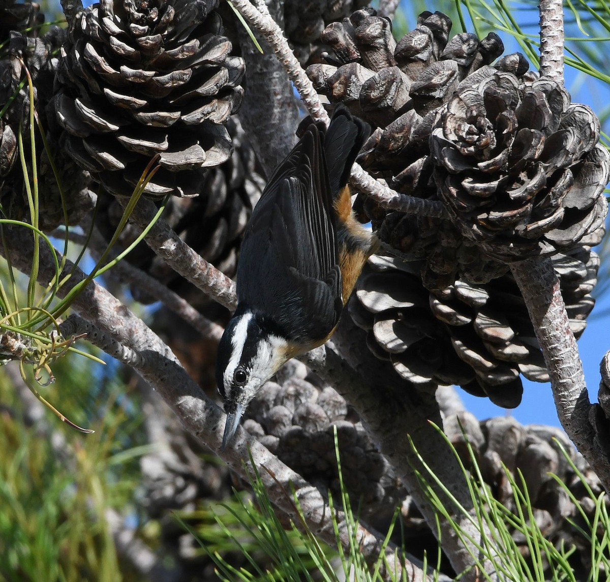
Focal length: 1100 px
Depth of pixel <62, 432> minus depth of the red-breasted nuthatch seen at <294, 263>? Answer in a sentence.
I'd say 8.0 cm.
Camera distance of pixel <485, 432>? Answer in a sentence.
It's 31.2 cm away.
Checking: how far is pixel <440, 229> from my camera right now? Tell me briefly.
26.0 cm, roughly.
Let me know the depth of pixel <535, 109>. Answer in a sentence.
That's 23.5 cm.
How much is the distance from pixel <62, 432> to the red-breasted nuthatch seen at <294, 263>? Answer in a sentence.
The distance is about 13.5 cm.
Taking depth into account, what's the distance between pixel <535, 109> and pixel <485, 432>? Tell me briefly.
Straight line: 11.1 cm.
